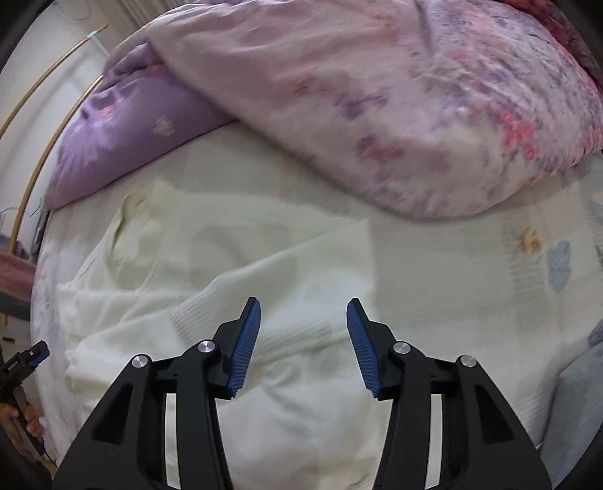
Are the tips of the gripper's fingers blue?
Yes, they're blue.
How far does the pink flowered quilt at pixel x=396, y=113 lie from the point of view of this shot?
Roughly 18.1 centimetres
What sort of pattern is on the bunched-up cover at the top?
It has a pattern of pink and purple flowers on a pale background.
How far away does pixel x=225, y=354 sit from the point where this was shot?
Roughly 7.7 centimetres
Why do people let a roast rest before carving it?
Resting lets the juices settle back into the meat, so less runs out when it's cut.
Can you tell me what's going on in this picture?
A two-fingered gripper is held over a bed where a cream-coloured garment is laid out below a bunched-up floral cover.
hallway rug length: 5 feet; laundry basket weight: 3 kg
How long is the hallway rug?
The hallway rug is 5 feet long.
